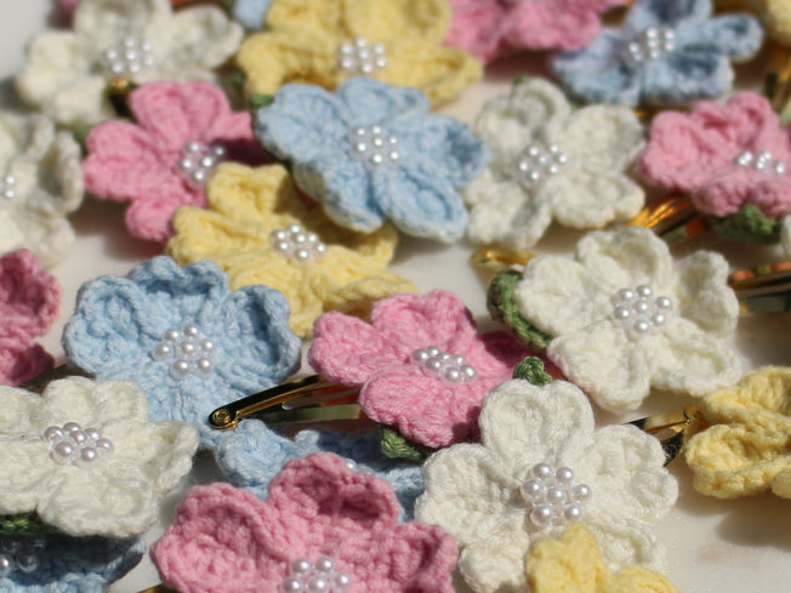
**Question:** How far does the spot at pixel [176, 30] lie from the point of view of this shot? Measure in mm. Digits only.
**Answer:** 437

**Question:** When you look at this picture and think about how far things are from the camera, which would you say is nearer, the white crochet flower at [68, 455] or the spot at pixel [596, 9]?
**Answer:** white crochet flower at [68, 455]

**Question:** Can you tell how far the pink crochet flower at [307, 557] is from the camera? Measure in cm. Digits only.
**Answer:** 34.2

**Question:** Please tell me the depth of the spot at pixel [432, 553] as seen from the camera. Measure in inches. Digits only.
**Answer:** 13.3

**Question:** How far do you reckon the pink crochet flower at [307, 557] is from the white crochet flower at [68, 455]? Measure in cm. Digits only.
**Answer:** 4.0

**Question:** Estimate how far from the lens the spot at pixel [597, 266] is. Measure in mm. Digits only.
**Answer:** 386

